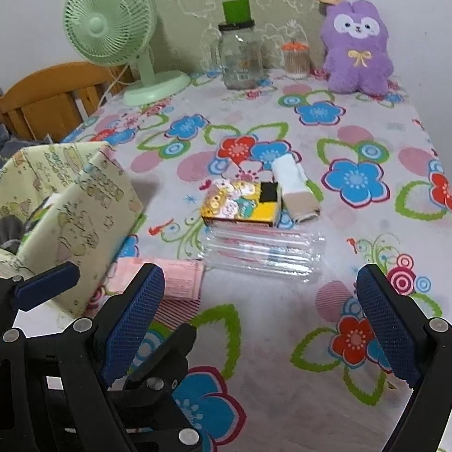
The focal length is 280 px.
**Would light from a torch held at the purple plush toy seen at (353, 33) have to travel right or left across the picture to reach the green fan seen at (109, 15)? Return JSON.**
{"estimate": "left"}

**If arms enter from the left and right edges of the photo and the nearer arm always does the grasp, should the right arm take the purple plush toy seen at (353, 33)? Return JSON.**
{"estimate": "yes"}

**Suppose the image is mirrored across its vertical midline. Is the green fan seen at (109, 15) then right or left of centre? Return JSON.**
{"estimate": "right"}

